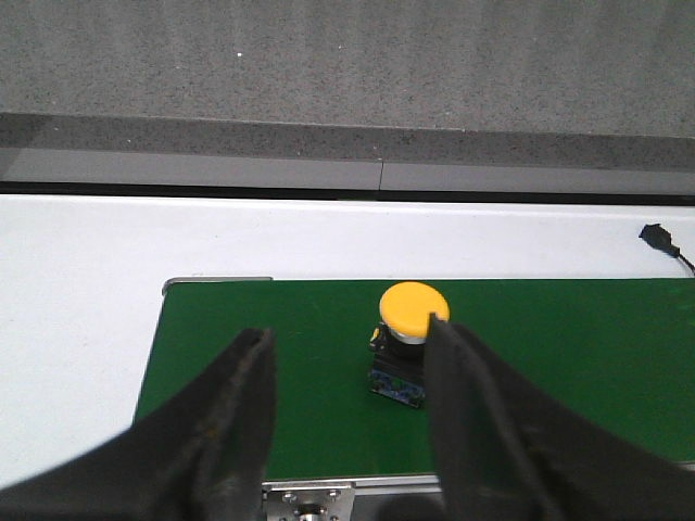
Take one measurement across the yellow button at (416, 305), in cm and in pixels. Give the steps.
True size ≈ 3.5 cm
Opposite edges: (390, 329), (435, 289)
Size in the image = √((435 − 390)² + (329 − 289)²) = 60 px
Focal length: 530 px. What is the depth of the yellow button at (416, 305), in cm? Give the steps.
Distance from the camera = focal length × true size / size in the image = 530 × 3.5 / 60 = 30.9 cm
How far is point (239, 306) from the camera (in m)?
0.383
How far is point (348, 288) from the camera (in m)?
0.401
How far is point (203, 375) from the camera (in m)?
0.095
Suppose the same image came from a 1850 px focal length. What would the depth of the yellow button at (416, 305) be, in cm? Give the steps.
Distance from the camera = focal length × true size / size in the image = 1850 × 3.5 / 60 = 107.9 cm
